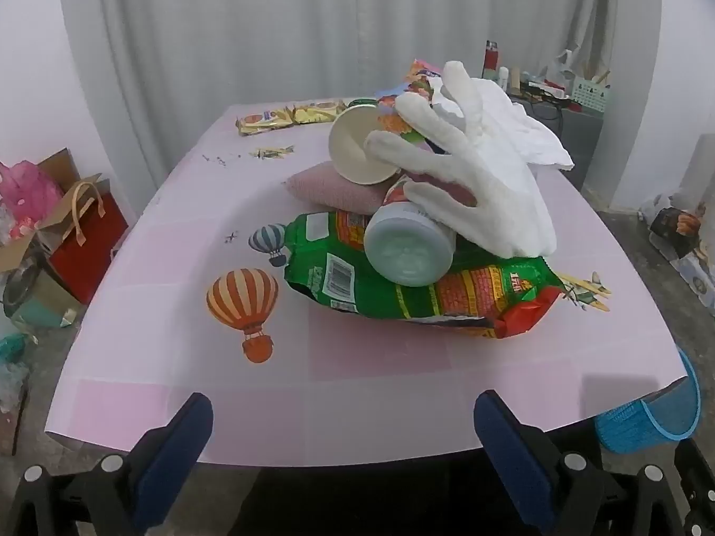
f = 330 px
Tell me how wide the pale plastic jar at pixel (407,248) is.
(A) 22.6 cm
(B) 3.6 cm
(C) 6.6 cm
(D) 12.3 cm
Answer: C
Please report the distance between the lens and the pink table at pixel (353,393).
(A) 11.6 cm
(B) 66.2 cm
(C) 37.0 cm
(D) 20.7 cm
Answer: D
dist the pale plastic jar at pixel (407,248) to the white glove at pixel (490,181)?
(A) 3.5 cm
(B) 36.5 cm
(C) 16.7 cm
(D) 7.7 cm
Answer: D
